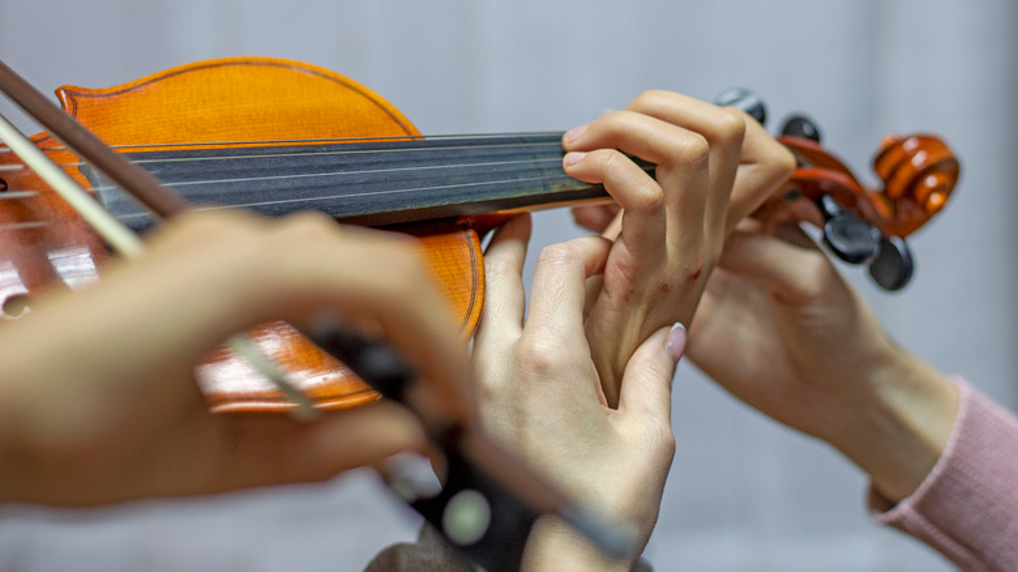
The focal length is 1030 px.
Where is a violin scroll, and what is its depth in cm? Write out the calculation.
Position in the image: (854, 201)
Edge pixels: (715, 102), (924, 222)
Apparent size = √((924 - 715)² + (222 - 102)²) = 241 px
Physical size ≈ 10.6 cm
Depth = focal length × physical size / apparent size = 1030 × 10.6 / 241 = 45.3 cm
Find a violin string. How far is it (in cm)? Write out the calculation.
Position in the image: (329, 139)
Edge pixels: (0, 150), (560, 135)
Apparent size = √((560 - 0)² + (150 - 135)²) = 560 px
Physical size ≈ 20.4 cm
Depth = focal length × physical size / apparent size = 1030 × 20.4 / 560 = 37.5 cm
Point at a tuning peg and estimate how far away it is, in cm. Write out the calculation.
Position in the image: (848, 233)
Edge pixels: (817, 199), (872, 259)
Apparent size = √((872 - 817)² + (259 - 199)²) = 81 px
Physical size ≈ 3.4 cm
Depth = focal length × physical size / apparent size = 1030 × 3.4 / 81 = 43.2 cm
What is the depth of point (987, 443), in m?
0.466
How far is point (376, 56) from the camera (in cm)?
65.3
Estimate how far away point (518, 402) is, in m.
0.326
